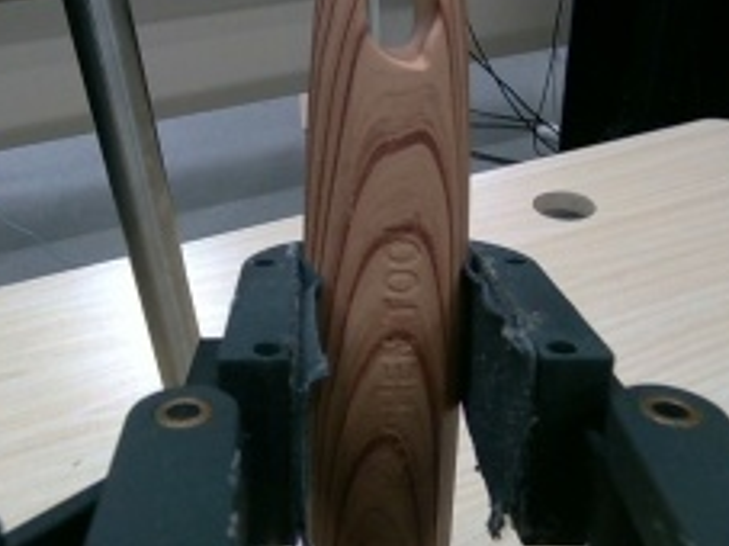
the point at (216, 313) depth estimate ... 18.5 in
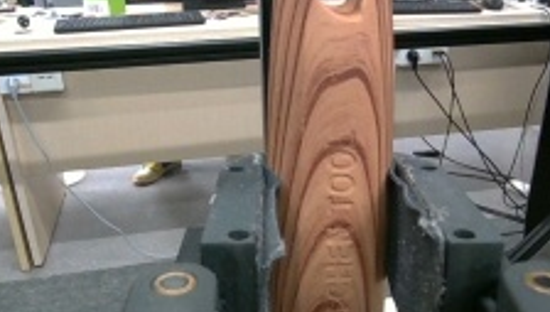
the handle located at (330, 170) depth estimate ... 3.9 in
